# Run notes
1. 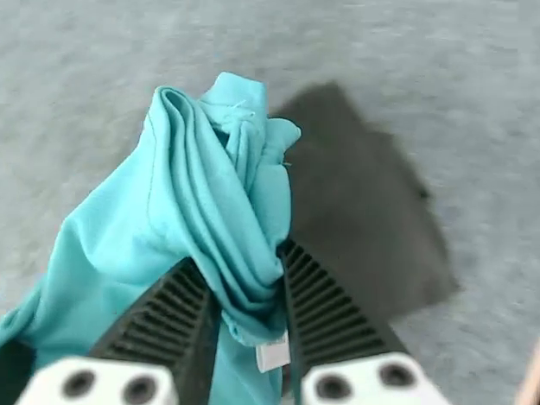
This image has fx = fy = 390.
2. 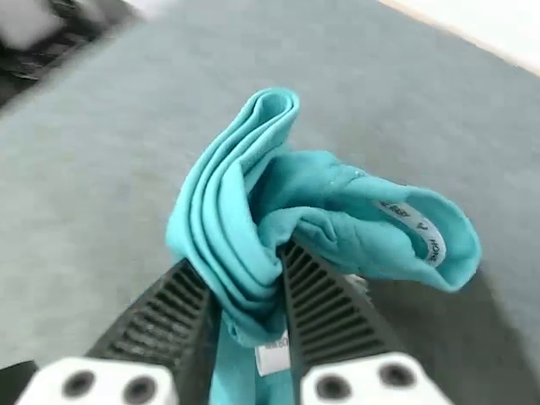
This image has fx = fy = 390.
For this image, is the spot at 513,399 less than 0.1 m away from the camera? no
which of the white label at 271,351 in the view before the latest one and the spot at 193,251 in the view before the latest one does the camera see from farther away white label at 271,351 in the view before the latest one
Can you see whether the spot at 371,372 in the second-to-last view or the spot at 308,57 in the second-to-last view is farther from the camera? spot at 308,57 in the second-to-last view
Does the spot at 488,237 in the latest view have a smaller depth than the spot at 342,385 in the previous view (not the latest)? no
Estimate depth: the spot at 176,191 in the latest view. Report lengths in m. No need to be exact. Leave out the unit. 0.36
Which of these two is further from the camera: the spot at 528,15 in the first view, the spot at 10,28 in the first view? spot at 10,28 in the first view
